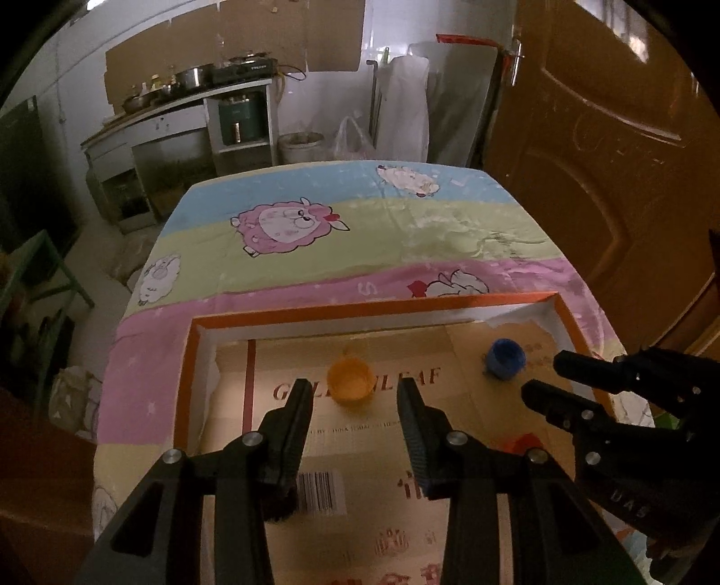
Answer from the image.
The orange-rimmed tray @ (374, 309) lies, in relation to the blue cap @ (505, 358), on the left side of it in the image.
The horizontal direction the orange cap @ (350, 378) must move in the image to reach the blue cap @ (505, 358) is right.
